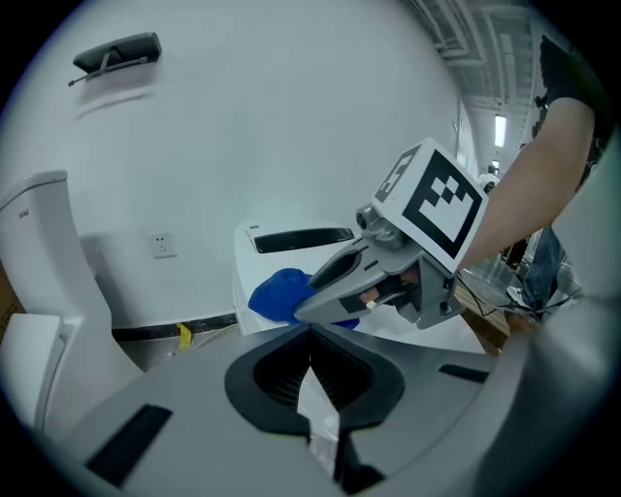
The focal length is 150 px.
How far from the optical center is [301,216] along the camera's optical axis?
1.829ft

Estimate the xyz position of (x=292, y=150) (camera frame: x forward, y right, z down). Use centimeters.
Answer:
(45.4, -6.1, -34.6)

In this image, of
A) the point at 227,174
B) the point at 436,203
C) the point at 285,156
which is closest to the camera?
the point at 436,203

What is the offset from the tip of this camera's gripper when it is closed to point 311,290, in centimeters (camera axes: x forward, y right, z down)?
(4.7, -0.6, -0.9)

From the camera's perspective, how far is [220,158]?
36.0 centimetres

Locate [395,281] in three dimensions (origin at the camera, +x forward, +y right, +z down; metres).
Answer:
(0.107, 0.069, 0.025)

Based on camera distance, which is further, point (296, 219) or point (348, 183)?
point (348, 183)

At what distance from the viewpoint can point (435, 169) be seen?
0.221 ft

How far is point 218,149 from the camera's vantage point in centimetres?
34.6

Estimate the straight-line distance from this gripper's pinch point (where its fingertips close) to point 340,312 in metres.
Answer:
0.021

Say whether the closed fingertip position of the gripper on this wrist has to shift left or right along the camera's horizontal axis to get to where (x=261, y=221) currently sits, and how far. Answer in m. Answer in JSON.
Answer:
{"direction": "left", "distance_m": 0.144}

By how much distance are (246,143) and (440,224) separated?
0.518 meters

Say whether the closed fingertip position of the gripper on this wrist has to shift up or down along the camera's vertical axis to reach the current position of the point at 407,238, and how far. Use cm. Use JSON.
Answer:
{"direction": "up", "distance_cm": 6.2}

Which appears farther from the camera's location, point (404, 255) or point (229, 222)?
point (229, 222)

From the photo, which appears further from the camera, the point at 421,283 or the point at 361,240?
the point at 361,240

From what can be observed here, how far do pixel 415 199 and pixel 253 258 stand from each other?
261 millimetres

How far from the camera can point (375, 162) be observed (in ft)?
2.147

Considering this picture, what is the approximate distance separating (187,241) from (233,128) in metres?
0.386

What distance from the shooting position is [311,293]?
0.153m

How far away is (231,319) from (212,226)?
44.7 centimetres

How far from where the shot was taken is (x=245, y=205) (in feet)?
1.502

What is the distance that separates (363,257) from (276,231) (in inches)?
9.75

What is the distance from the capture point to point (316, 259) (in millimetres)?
309

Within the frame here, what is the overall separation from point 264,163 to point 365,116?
533mm

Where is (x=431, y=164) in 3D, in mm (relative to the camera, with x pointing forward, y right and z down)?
(67, 75, -53)

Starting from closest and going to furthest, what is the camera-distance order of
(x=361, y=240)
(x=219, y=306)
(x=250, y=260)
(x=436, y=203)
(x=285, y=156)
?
(x=436, y=203)
(x=361, y=240)
(x=250, y=260)
(x=285, y=156)
(x=219, y=306)

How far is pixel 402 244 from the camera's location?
9.6 cm
